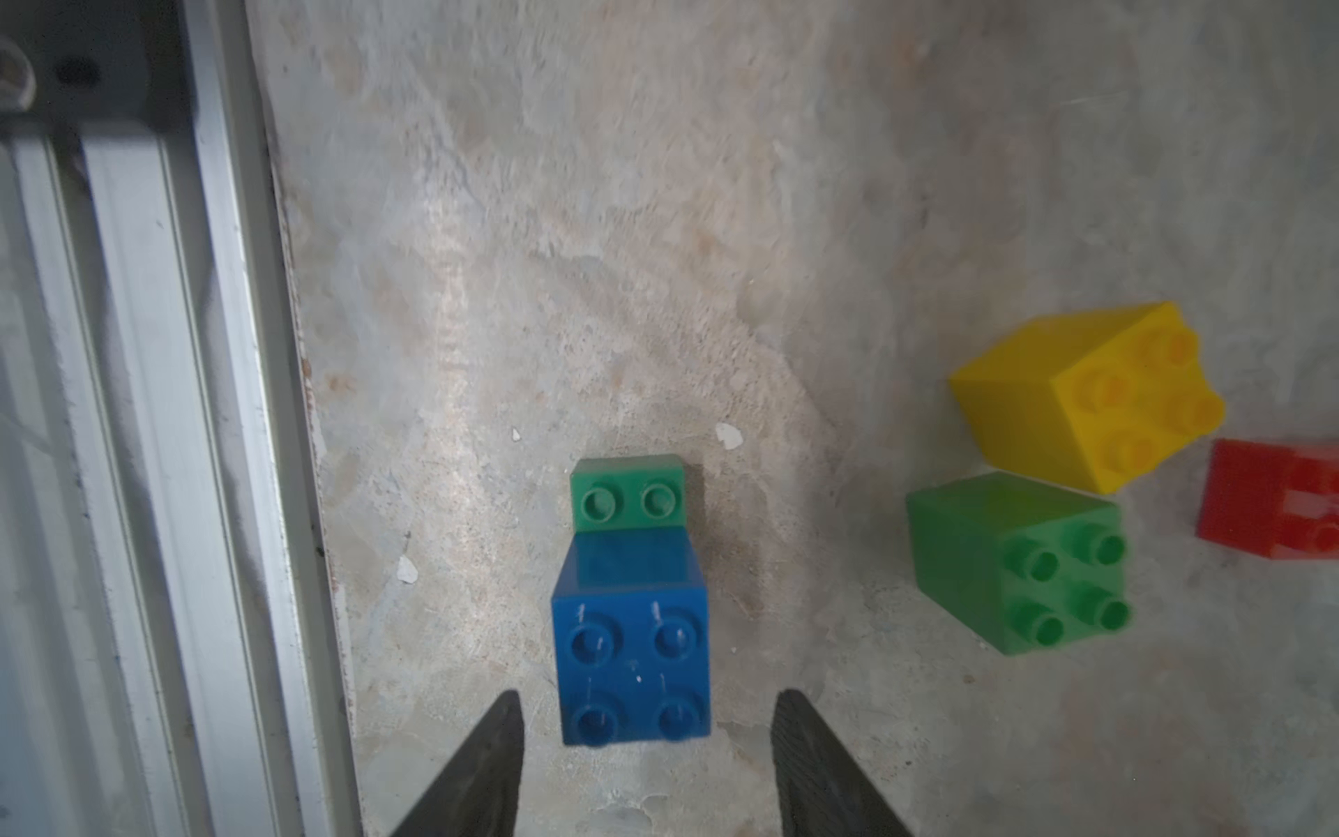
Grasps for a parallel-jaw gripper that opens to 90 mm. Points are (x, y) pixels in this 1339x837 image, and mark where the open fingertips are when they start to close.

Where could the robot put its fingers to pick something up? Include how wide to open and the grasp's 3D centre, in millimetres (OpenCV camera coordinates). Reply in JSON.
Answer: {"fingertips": [[528, 576], [736, 564]], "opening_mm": 53, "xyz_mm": [-5, 32, 120]}

